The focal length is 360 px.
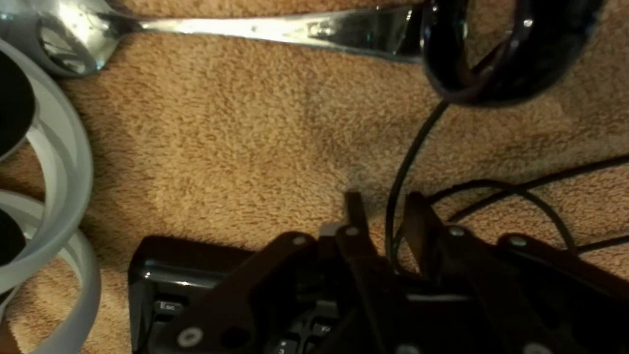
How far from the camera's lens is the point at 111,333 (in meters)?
0.202

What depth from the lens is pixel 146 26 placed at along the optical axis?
137mm

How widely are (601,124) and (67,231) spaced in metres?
0.221

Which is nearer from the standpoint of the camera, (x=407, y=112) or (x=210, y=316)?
(x=210, y=316)

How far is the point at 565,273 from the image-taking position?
104mm

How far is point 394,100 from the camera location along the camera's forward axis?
15.1 centimetres

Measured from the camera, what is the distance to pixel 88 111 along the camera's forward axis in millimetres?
152

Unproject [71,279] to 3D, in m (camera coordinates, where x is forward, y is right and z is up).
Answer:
(0.186, -0.127, -0.052)

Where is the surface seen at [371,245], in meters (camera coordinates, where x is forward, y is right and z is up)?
(0.119, 0.018, -0.022)

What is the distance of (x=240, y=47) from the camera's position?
14.3 cm

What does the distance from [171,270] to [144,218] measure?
0.097 ft

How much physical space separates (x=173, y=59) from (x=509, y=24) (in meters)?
0.132

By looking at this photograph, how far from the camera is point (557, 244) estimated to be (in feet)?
0.595

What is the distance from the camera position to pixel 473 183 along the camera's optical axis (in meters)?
0.164

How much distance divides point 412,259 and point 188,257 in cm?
11.0

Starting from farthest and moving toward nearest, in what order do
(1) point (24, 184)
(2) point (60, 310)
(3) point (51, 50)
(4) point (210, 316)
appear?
(2) point (60, 310)
(1) point (24, 184)
(3) point (51, 50)
(4) point (210, 316)

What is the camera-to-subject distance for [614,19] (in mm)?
140

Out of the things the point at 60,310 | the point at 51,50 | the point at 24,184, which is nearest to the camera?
the point at 51,50

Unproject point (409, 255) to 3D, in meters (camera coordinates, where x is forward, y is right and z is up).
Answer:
(0.183, 0.047, -0.039)

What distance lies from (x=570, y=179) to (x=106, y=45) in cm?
20.7

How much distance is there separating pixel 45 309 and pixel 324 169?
170mm

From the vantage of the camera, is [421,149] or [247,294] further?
[421,149]
